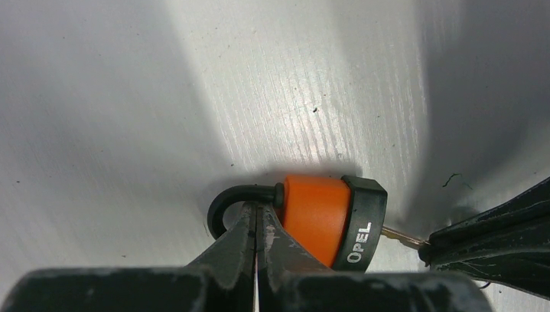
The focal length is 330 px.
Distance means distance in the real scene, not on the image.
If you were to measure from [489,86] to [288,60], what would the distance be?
9.6 cm

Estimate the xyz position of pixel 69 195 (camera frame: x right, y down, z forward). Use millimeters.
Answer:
(-85, 16, 132)

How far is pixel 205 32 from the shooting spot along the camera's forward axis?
125mm

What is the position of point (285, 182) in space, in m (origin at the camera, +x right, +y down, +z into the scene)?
(0.004, 0.011, 0.138)

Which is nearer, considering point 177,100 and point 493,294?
point 177,100

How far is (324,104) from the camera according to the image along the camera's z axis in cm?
14.2

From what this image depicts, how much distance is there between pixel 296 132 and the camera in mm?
144

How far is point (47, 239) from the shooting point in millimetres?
135

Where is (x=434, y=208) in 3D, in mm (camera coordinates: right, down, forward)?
(81, 27, 171)

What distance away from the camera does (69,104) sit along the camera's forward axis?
0.400 feet

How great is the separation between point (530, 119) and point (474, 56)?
48mm

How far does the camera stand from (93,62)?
120 mm

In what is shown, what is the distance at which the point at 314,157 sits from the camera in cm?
14.9

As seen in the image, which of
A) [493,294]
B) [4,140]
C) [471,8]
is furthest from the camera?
[493,294]

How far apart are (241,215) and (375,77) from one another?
0.266 ft

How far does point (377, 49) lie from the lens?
0.459ft

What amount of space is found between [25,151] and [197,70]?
0.074m

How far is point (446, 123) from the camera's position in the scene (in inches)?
6.19

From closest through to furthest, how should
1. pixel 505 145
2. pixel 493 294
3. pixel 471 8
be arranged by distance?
1. pixel 471 8
2. pixel 505 145
3. pixel 493 294

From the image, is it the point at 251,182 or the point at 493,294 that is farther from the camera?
the point at 493,294

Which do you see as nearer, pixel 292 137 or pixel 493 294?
pixel 292 137

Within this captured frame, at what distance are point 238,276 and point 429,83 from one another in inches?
4.87

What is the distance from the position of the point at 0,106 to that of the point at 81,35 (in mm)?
40
